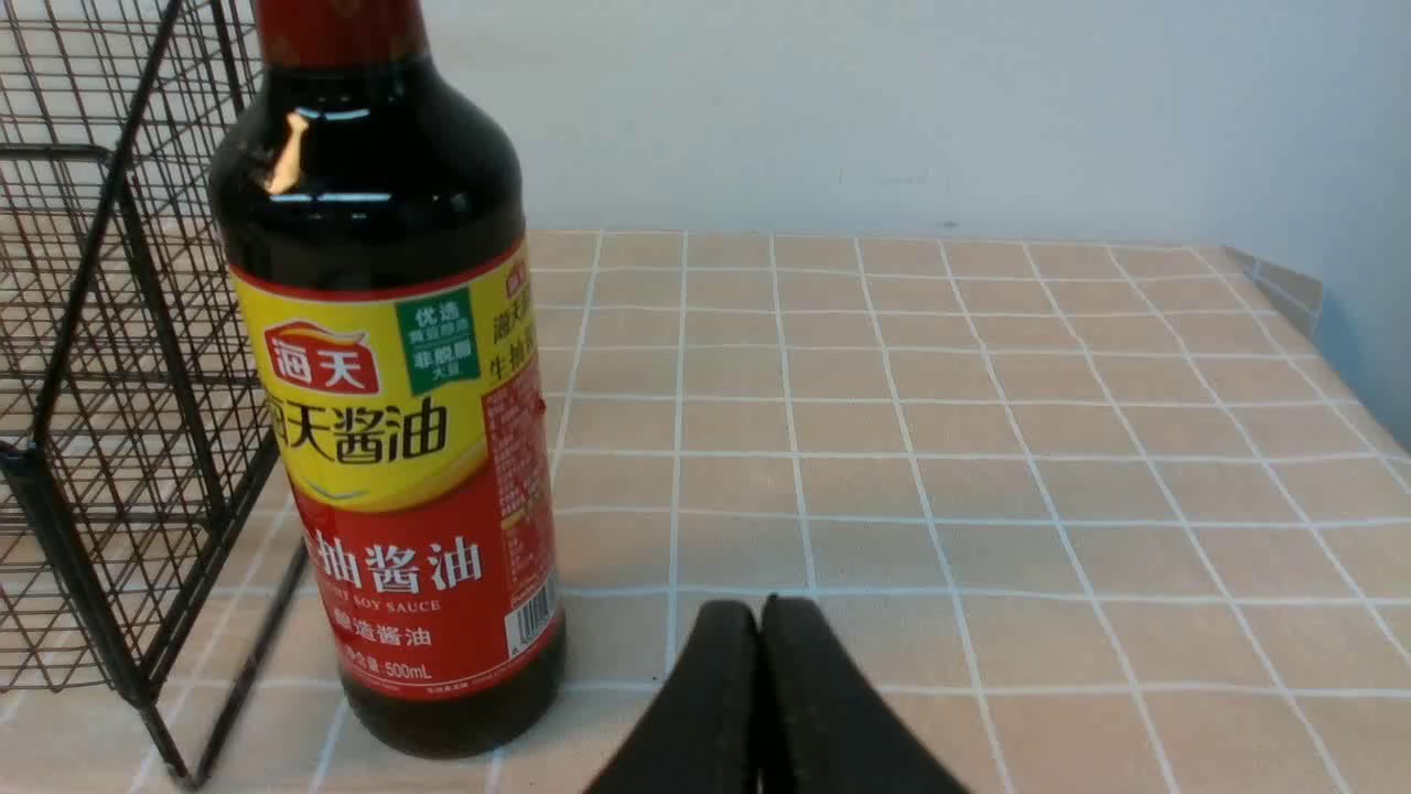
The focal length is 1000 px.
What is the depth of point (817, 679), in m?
0.093
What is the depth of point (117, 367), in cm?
46.1
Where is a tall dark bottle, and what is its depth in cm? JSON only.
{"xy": [365, 169], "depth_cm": 18.6}
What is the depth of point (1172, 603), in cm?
35.2
